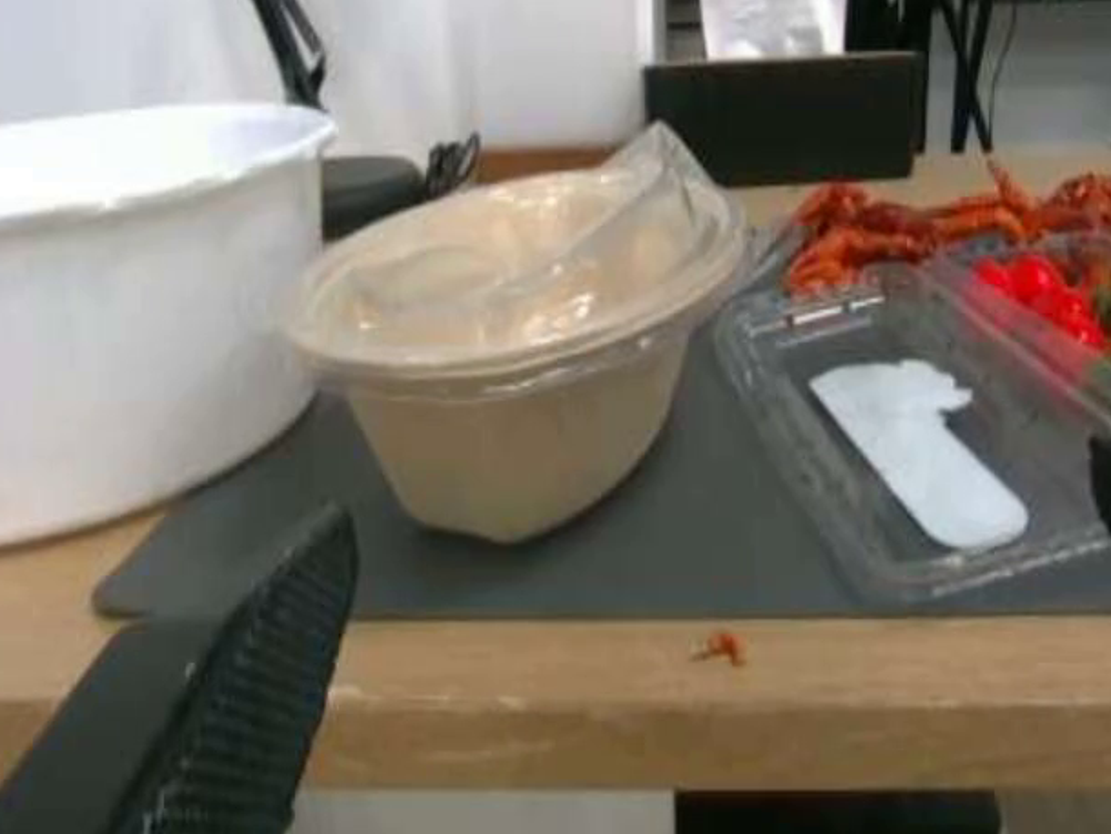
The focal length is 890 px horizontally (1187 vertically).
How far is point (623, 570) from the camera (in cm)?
29.4
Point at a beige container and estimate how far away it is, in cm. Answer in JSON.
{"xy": [518, 323], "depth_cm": 25.6}
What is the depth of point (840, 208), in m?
0.539
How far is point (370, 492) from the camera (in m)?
0.347
